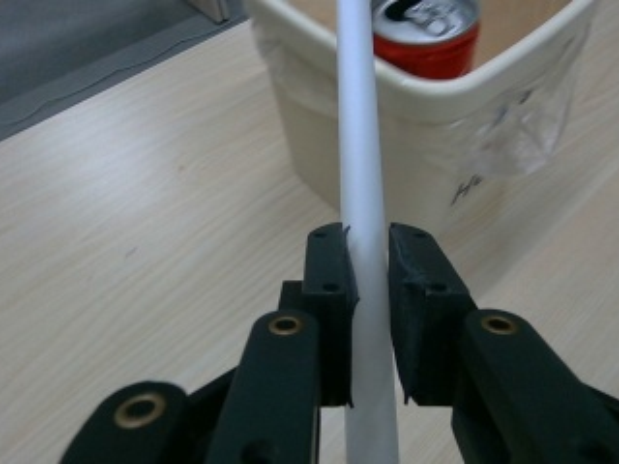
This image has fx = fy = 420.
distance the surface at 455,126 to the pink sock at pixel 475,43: Pink sock not visible.
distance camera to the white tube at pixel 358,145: 11.6 centimetres.
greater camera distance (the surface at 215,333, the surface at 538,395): The surface at 215,333.
